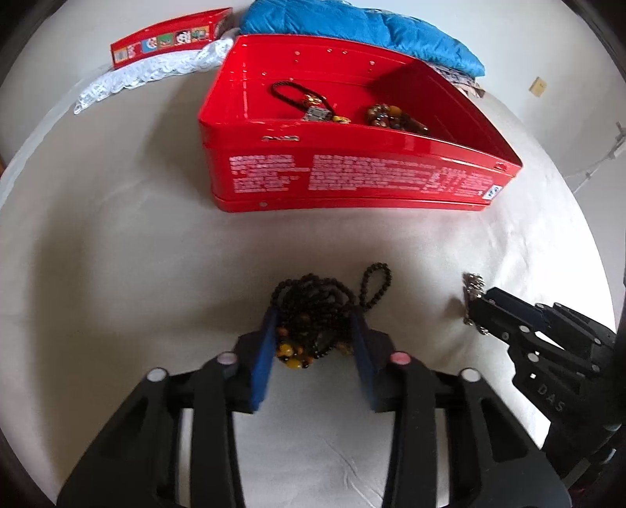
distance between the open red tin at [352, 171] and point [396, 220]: 5.6 cm
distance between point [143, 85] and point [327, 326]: 43.0 cm
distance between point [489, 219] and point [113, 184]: 35.5 cm
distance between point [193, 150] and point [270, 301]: 14.7 cm
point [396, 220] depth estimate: 16.9 cm
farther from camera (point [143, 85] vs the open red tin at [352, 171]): point [143, 85]
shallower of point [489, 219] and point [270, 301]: point [270, 301]
